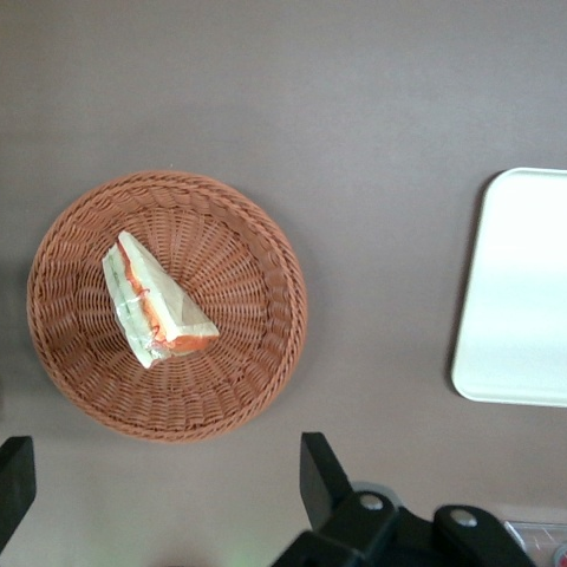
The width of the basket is 0.290 meters.
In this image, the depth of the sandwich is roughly 0.424 meters.
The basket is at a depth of 0.517 meters.
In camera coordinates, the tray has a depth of 0.510 meters.
